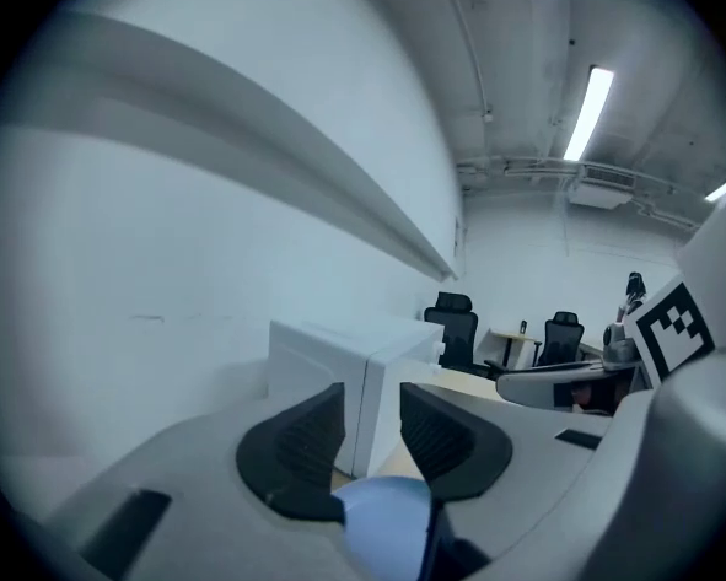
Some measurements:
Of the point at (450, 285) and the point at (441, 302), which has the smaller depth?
point at (441, 302)
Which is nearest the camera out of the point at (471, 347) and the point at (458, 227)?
point at (471, 347)
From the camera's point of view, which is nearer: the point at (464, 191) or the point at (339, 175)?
point at (339, 175)
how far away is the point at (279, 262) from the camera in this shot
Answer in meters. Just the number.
0.53
